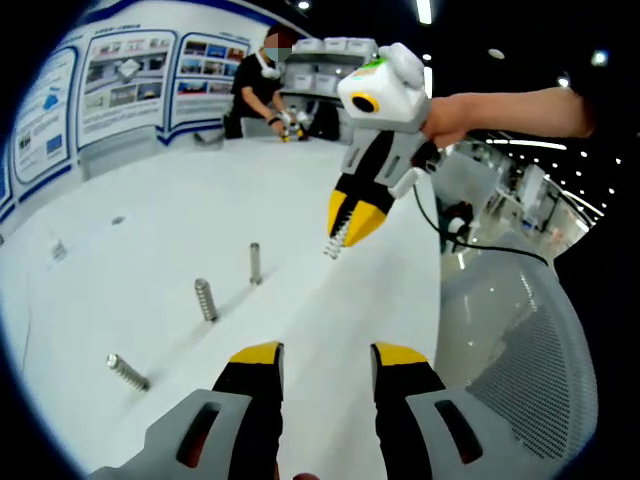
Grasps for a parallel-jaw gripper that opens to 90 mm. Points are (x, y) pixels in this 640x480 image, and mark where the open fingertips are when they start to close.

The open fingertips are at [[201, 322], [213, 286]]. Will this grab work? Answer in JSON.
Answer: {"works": true}

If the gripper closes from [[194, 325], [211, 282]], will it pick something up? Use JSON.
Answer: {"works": true}

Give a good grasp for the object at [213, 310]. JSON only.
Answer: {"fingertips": [[191, 308], [223, 298]]}

